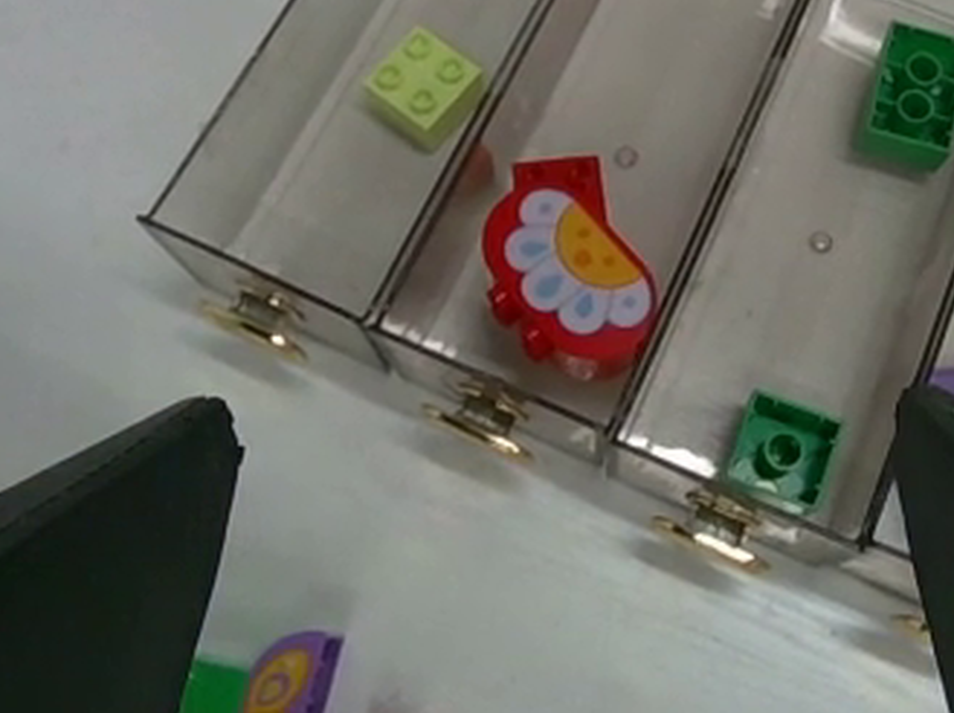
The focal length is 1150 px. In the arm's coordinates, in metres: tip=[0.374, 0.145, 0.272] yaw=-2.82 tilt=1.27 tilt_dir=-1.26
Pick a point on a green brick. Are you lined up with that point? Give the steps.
Green brick: pixel (427, 88)
Spot straight below the gripper: (569, 619)
Offset right in the image ≈ -0.053 m
Offset up in the image ≈ 0.181 m
Image right, in the arm's axes = (cos(yaw), sin(yaw)) = (cos(-2.82), sin(-2.82)) = (-0.949, -0.316)
Image up, in the arm's axes = (-sin(yaw), cos(yaw)) = (0.316, -0.949)
Move = offset right · image right + offset up · image up = -0.053 · (-0.949, -0.316) + 0.181 · (0.316, -0.949) = (0.107, -0.155) m
Goal = tip + move = (0.374, 0.145) + (0.107, -0.155) = (0.481, -0.010) m
Length of the move = √(0.107² + (-0.155)²) = 0.188 m
Lined up (within 0.02 m)? 0.188 ≥ 0.02, so no
